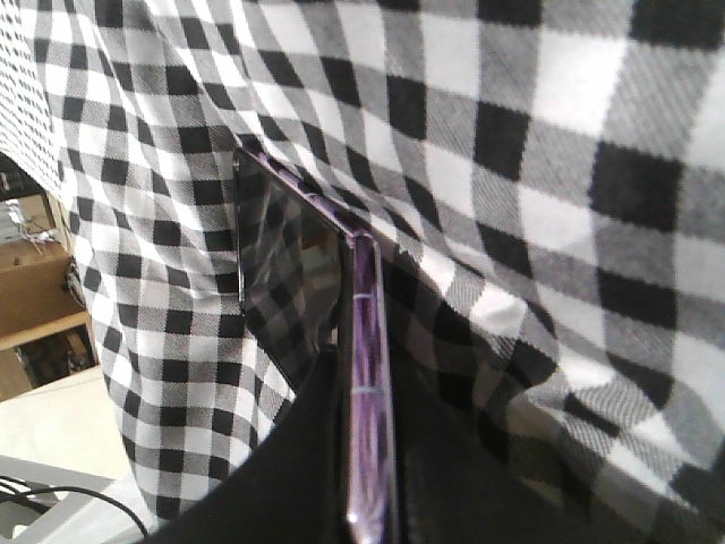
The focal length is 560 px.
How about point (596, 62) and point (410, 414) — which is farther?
point (410, 414)

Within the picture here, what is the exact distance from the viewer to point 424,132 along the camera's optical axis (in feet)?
0.300

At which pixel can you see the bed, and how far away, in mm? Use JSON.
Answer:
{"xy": [510, 171], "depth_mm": 82}

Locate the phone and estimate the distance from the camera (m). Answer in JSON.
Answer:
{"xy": [289, 266], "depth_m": 0.167}

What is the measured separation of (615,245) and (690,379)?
0.063ft

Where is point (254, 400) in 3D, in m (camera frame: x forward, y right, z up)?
(0.222, -0.044, -0.057)

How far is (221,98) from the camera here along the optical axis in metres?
0.163

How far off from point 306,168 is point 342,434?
3.18 inches

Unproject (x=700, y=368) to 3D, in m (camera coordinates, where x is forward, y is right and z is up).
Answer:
(0.069, 0.041, -0.014)

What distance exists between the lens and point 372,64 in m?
0.090

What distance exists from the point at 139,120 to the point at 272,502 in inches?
6.16

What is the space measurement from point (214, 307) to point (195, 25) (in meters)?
0.103

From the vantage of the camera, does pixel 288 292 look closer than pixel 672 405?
No

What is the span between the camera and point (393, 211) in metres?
0.125

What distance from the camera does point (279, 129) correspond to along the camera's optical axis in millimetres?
144

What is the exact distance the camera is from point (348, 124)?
0.107 meters

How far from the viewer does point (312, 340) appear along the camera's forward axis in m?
0.163

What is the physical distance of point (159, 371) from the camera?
0.716 ft

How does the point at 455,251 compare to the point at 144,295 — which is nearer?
the point at 455,251
